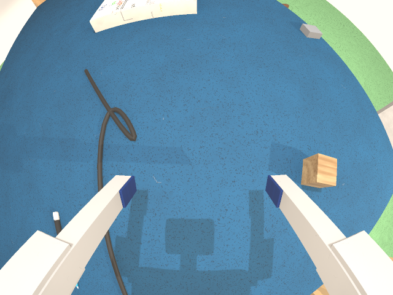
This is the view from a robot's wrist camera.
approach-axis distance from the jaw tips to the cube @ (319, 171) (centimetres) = 2.0
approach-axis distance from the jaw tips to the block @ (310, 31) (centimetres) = 16.7
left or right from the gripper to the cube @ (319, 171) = right
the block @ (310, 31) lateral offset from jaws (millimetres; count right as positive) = 216
